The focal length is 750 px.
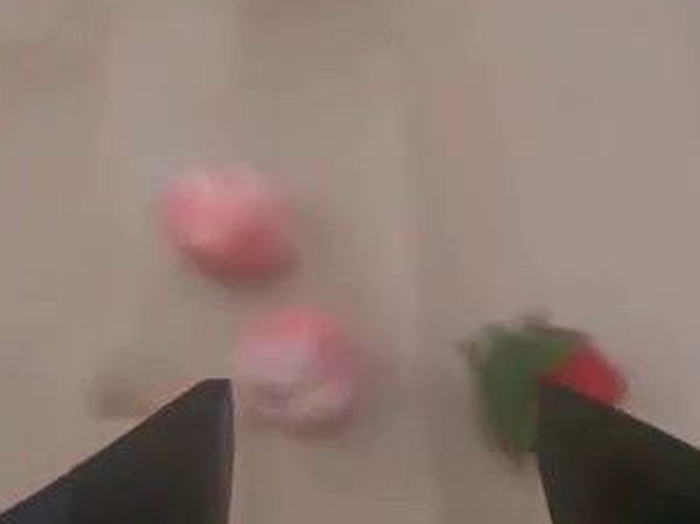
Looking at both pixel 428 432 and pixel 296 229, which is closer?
pixel 428 432

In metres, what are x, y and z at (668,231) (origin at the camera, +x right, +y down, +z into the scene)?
(0.089, -0.008, 0.215)

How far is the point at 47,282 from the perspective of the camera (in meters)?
0.22

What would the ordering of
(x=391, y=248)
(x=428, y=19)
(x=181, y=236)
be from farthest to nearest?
(x=428, y=19), (x=391, y=248), (x=181, y=236)

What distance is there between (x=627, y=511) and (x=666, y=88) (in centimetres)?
17.8

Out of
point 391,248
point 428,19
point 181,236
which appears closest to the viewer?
point 181,236

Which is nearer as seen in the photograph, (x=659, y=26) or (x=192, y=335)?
(x=192, y=335)

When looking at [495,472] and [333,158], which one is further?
[333,158]

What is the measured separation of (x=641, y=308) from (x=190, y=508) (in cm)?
16.1

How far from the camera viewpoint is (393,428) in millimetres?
202

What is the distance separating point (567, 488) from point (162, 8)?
21.1cm

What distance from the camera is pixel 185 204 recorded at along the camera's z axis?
0.20m

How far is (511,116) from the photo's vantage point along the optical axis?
23.0cm

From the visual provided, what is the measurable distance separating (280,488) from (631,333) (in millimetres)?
104

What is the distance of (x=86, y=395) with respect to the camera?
0.690 ft

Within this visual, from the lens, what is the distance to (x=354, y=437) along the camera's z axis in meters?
0.20

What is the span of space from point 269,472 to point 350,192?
8.4 cm

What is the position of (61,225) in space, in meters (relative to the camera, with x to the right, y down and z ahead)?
(-0.089, -0.011, 0.228)

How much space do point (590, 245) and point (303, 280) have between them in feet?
0.27

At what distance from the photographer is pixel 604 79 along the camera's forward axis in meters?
0.23

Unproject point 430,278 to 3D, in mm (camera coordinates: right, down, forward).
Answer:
(23, 5, 215)

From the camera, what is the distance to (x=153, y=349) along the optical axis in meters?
0.21

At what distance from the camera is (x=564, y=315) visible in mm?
209
